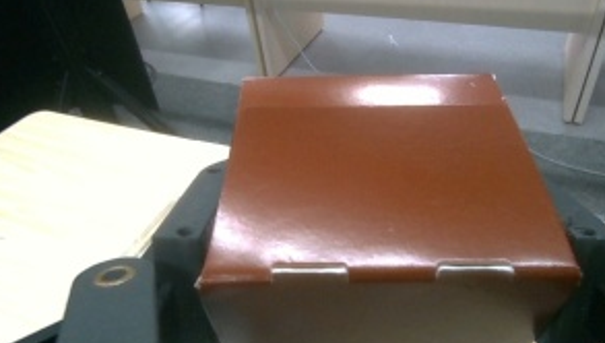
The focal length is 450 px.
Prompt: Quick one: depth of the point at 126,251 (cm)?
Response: I'd estimate 45.1 cm.

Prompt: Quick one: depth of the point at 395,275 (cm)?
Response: I'd estimate 6.1 cm.

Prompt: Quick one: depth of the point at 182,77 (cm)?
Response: I'd estimate 206.5 cm.

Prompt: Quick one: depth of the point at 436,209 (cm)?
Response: I'd estimate 6.8 cm.

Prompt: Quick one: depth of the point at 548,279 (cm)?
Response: I'd estimate 6.2 cm.

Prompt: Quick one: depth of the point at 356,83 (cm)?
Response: I'd estimate 9.2 cm.

